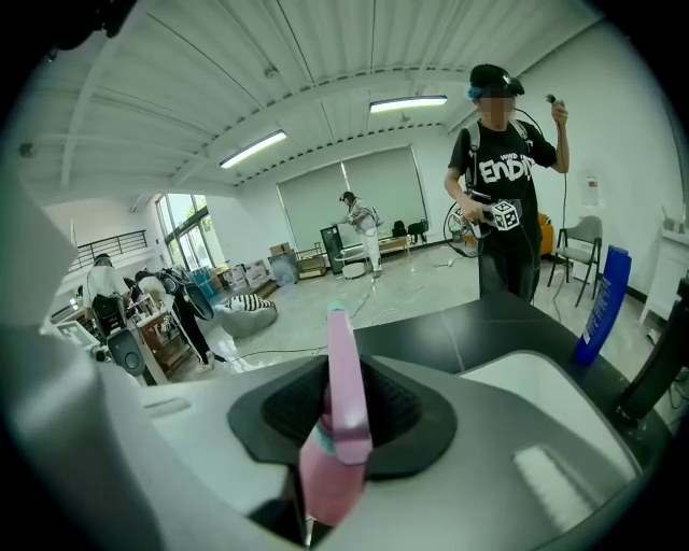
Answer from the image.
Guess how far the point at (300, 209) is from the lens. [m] 3.99 meters
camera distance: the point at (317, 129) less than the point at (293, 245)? yes
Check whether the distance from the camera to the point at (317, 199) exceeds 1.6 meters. yes
